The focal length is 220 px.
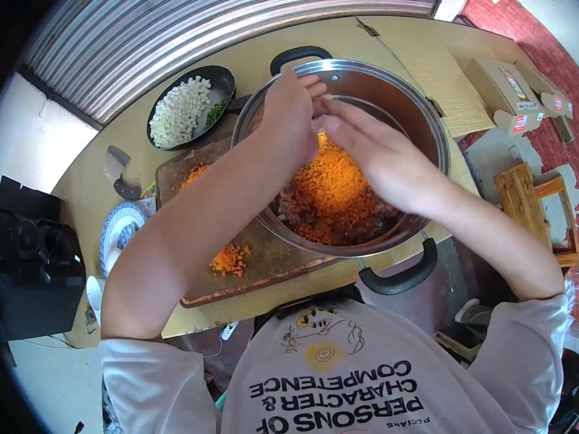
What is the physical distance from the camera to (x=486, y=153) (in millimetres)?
1081

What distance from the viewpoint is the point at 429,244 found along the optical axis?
202 mm

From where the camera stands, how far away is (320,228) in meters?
0.35

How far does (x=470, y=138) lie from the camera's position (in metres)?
1.21

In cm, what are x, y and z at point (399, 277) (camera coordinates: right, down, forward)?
(11.0, 6.2, 20.0)

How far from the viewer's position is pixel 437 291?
119.6cm

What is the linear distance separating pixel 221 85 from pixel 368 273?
51.5 centimetres

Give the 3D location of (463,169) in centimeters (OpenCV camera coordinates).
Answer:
(36.1, -10.5, 35.3)

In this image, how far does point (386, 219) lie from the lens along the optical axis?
35.1cm

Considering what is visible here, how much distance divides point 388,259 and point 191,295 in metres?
0.36

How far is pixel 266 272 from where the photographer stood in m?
0.36

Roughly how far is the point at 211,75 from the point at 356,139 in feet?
1.63

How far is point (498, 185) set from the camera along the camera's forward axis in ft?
3.10

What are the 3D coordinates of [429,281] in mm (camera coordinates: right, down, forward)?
(932, 444, 1238)

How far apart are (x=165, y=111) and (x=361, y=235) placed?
0.48 meters

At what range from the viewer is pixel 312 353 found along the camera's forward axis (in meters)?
0.23
